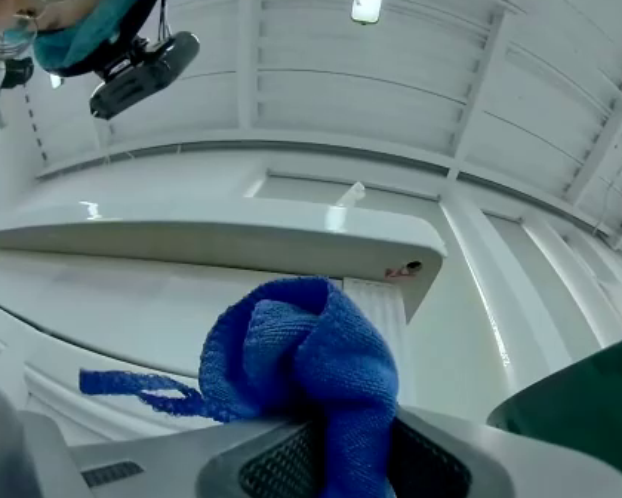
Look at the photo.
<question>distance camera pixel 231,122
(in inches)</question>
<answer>The depth is 84.7in.</answer>
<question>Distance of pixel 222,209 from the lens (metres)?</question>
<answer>The camera is 0.193m from pixel 222,209.</answer>
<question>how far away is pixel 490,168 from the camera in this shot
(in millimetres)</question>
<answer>I'd say 2015mm.</answer>
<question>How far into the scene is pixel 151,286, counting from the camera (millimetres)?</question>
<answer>Somewhere near 181mm.</answer>
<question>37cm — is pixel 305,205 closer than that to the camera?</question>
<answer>yep</answer>
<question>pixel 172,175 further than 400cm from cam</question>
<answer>nope</answer>
